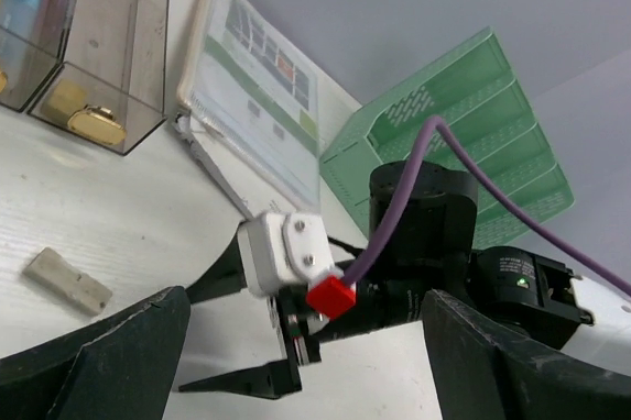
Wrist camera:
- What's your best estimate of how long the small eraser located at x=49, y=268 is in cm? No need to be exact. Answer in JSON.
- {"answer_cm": 6}
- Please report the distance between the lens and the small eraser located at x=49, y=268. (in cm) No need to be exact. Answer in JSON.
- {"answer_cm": 28}
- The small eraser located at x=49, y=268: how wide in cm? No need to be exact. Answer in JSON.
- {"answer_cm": 2}
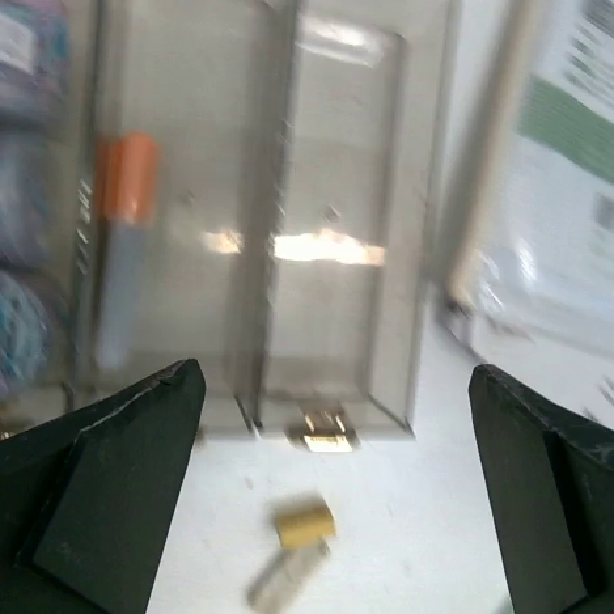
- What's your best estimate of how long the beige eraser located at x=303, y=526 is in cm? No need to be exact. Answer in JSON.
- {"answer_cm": 3}
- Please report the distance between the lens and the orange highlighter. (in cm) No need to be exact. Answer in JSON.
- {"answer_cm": 25}
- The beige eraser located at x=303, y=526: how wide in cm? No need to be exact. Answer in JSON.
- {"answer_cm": 2}
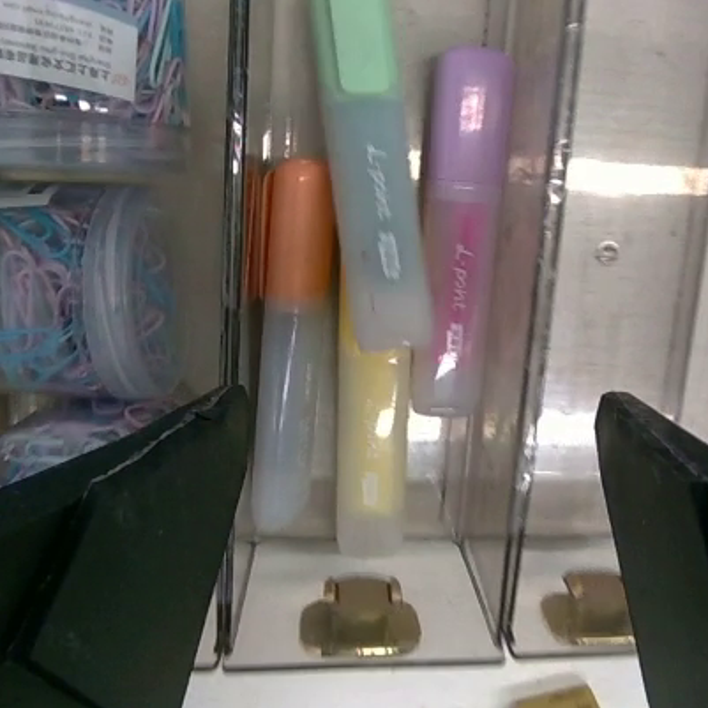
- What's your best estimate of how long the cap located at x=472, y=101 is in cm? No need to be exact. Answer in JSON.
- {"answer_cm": 4}
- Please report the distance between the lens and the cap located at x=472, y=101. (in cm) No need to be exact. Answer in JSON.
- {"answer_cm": 21}
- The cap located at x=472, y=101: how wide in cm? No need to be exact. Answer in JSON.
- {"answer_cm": 2}
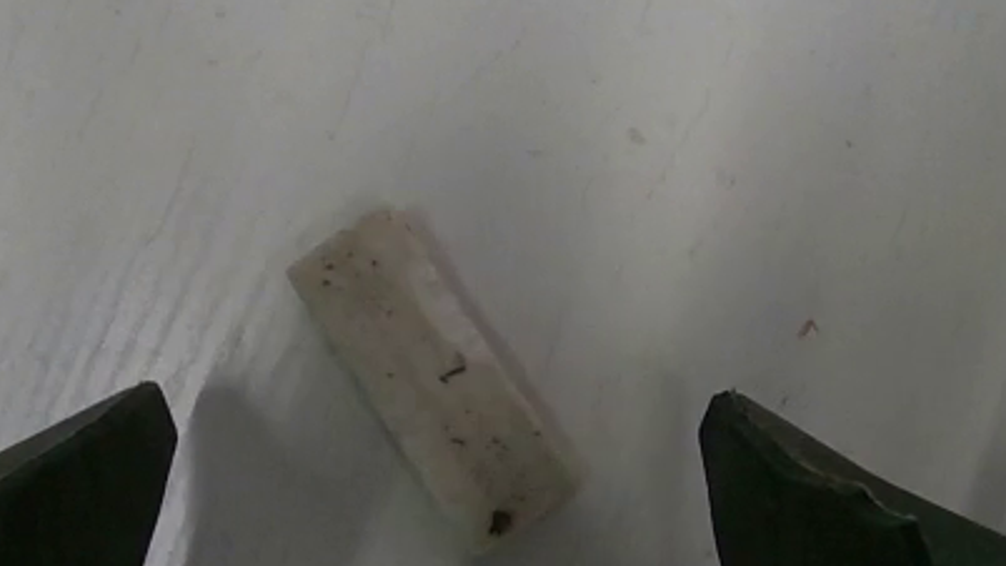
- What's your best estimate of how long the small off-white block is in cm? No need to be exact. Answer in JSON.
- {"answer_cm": 5}
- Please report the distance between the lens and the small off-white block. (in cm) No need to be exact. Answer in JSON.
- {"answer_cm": 15}
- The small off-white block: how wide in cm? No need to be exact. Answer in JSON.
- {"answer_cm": 2}
